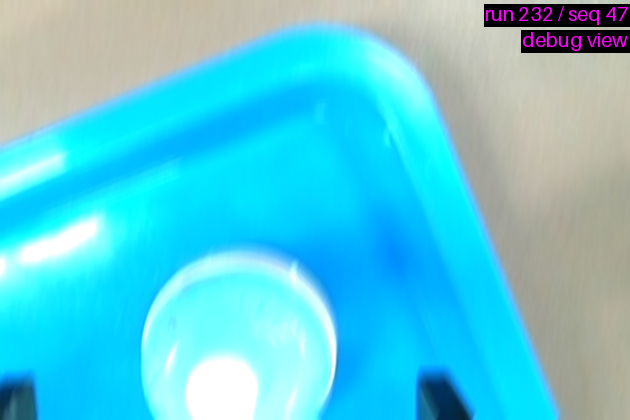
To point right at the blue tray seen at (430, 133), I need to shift 5.7 centimetres right and 6.2 centimetres up.
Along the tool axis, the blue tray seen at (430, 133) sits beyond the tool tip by 2.7 centimetres.
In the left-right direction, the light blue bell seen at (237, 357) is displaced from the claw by 0.2 centimetres right.
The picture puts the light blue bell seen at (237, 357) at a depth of 18.4 centimetres.
